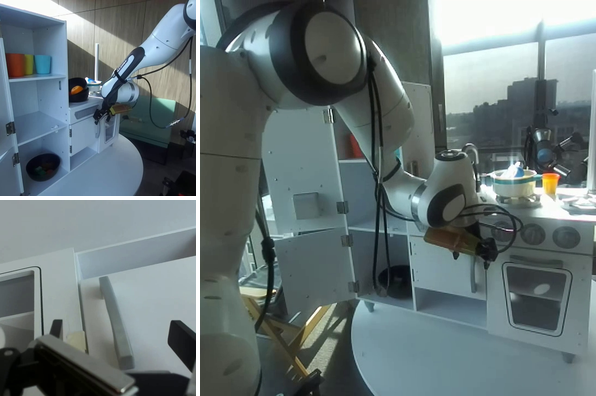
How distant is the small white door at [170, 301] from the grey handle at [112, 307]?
Roughly 7.5 cm in a straight line.

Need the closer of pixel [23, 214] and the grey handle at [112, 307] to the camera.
It looks like the grey handle at [112, 307] is nearer.

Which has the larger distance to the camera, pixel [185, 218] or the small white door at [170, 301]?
Pixel [185, 218].

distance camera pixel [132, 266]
Around 40.8 cm.

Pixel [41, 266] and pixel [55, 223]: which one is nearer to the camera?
The nearer one is pixel [41, 266].

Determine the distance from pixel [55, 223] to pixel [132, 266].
17.8 cm

